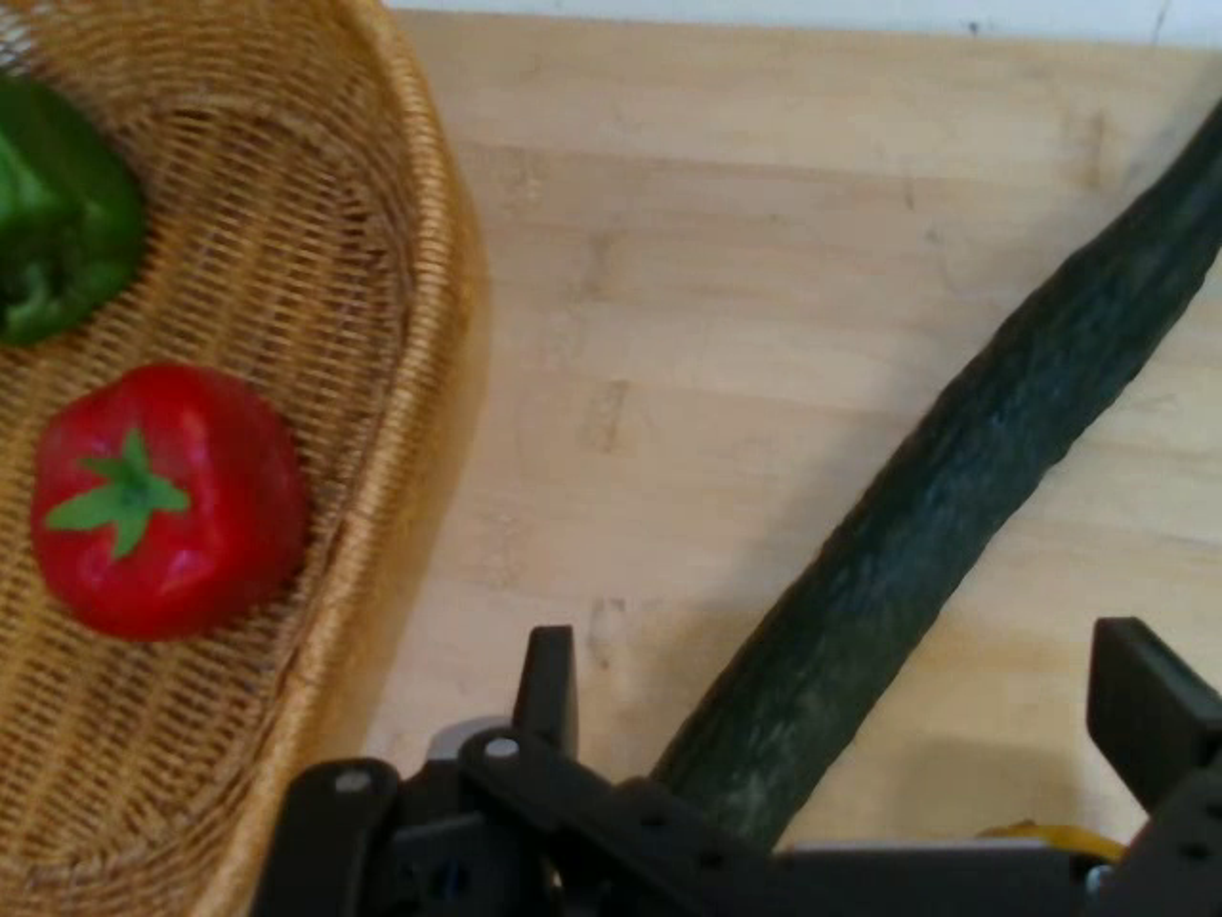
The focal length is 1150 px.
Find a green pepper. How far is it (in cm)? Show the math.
Position in the image: (60, 230)
Endpoints: (73, 106), (73, 327)
Span in pixels = 327 - 106 = 221 px
Real span ~ 7.5 cm
Depth = focal length * real span / span in pixels = 1150 * 7.5 / 221 = 39.0 cm
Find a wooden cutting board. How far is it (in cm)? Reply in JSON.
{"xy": [764, 287], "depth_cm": 36.3}
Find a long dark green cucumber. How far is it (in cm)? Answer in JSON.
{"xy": [953, 499], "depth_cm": 30.1}
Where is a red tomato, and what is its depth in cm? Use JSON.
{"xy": [167, 503], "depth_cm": 32.1}
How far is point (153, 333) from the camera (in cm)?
40.0
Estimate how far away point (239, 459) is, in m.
0.335
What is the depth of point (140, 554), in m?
0.319
